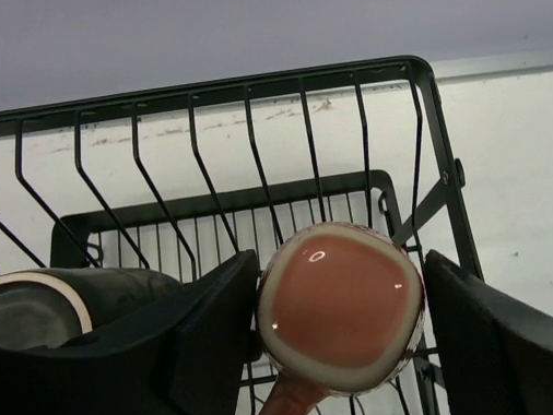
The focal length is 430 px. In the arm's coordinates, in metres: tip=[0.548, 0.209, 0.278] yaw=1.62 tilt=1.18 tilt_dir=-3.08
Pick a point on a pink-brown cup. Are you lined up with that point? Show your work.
Pink-brown cup: at (339, 303)
Going straight down, the gripper lands at: (337, 250)
Error right in the image ≈ 0.001 m
Error up in the image ≈ -0.020 m
Image right, in the arm's axes = (cos(yaw), sin(yaw)) = (cos(1.62), sin(1.62)) = (-0.049, 0.999)
Image up, in the arm's axes = (-sin(yaw), cos(yaw)) = (-0.999, -0.049)
Move = error right × image right + error up × image up = 0.001 × (-0.049, 0.999) + (-0.020) × (-0.999, -0.049) = (0.020, 0.002) m
Goal = tip + move = (0.548, 0.209) + (0.020, 0.002) = (0.568, 0.211) m
Length of the move = √(0.020² + 0.002²) = 0.02010 m
Lined up (within 0.02 m)? 0.02010 ≥ 0.02, so no
